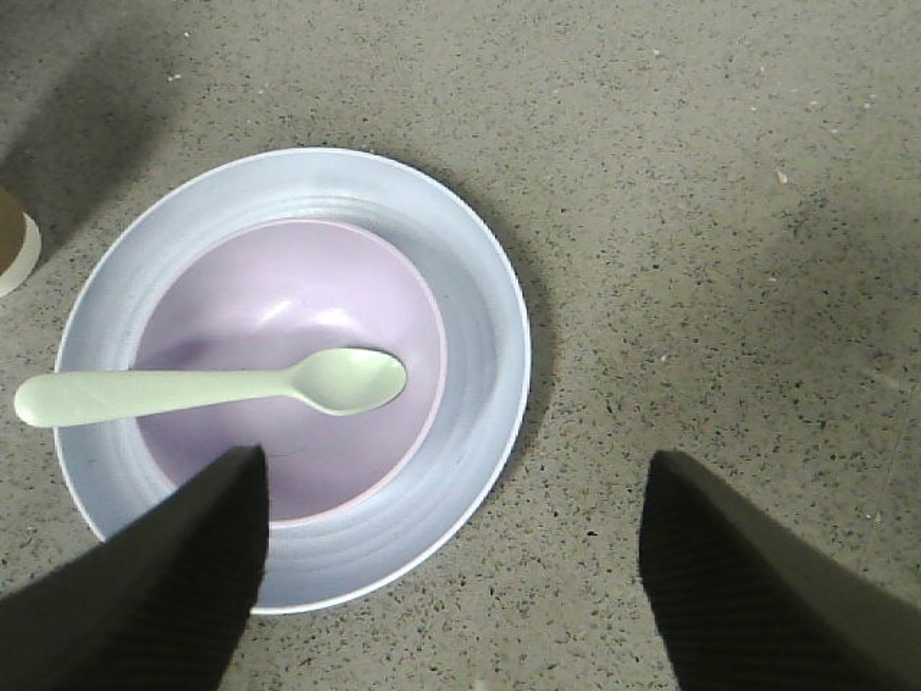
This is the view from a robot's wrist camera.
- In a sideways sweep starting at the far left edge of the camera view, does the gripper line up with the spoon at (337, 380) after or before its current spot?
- Before
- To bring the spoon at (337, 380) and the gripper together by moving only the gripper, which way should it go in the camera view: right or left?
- Left
